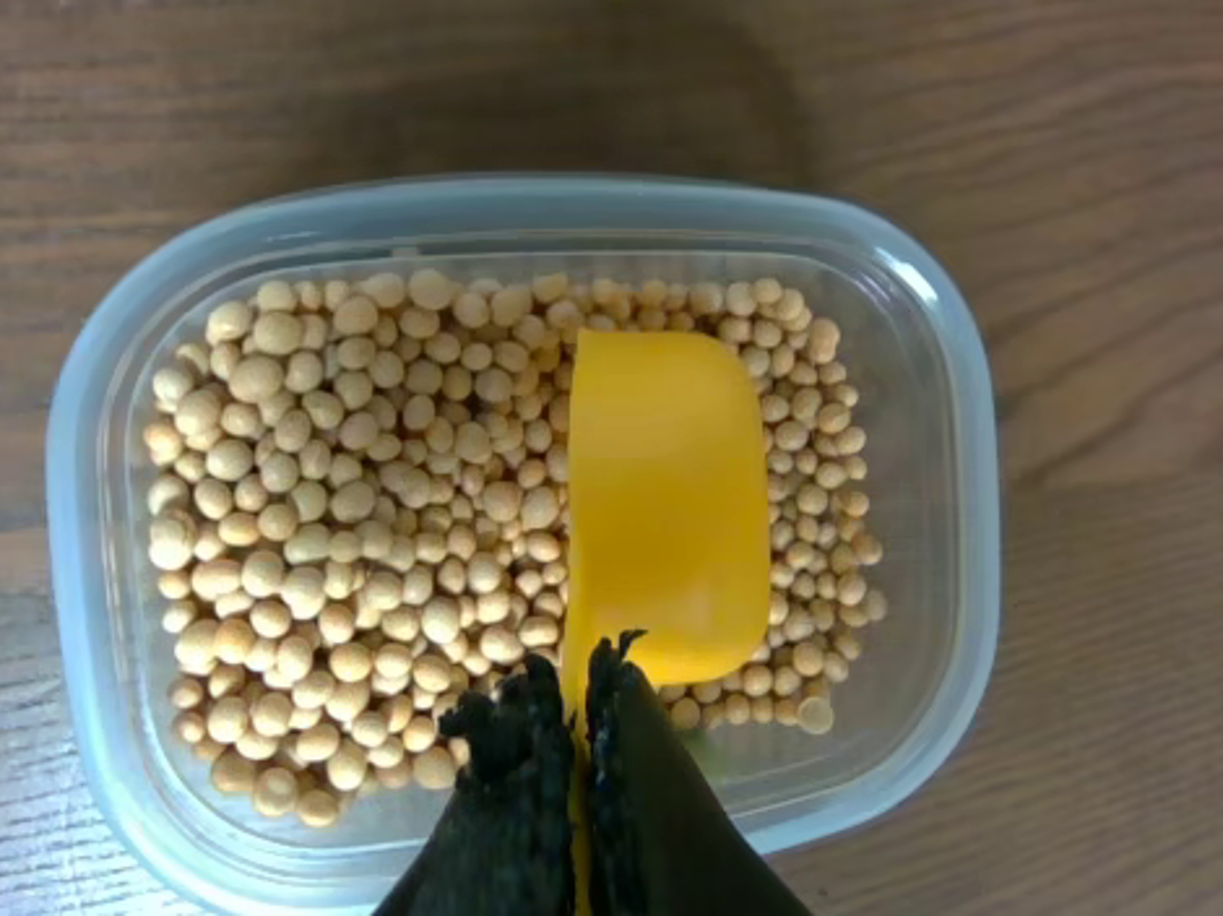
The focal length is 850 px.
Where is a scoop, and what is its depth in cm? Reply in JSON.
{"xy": [667, 417], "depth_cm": 13.6}
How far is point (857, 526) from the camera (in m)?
0.177
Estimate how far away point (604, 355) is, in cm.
14.1
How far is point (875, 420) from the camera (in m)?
0.173
